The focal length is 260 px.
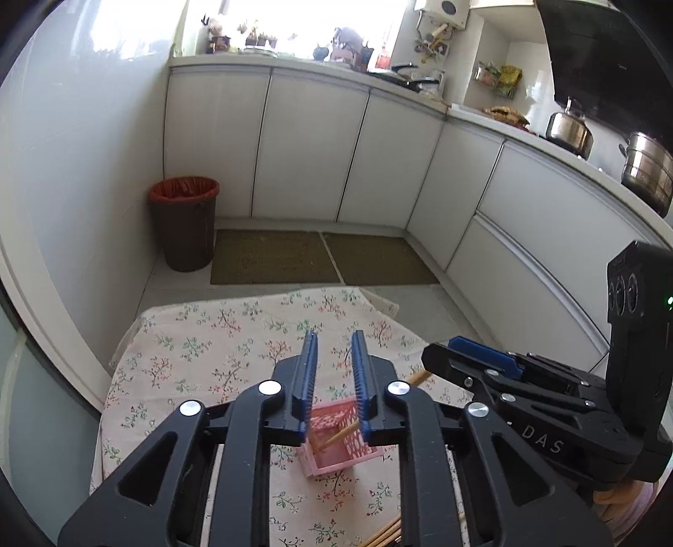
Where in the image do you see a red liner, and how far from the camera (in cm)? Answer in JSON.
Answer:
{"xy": [185, 188], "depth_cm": 82.4}

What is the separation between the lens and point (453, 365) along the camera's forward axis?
0.129 m

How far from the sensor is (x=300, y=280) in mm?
966

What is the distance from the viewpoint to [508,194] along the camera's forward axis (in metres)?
0.740

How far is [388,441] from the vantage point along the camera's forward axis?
7.1 cm

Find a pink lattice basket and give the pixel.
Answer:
(337,463)

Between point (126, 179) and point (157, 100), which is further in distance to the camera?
point (157, 100)

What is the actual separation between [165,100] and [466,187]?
1.240 meters

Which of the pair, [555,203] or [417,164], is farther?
[417,164]

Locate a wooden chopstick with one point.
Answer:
(341,435)

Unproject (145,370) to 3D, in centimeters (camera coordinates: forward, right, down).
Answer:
(30.6, -30.0, 14.9)

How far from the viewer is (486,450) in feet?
0.167

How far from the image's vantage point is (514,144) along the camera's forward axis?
67.2 cm

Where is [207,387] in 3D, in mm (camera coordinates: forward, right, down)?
(322, -190, 165)

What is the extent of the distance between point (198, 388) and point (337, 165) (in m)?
0.981

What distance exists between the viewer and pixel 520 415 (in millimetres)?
73

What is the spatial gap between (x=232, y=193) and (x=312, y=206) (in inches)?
14.31

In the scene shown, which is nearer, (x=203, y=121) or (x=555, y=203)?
(x=555, y=203)

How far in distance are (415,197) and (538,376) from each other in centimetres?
124.5

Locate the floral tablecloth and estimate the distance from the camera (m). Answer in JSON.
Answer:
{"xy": [201, 349], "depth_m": 0.366}

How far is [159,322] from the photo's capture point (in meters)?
0.371
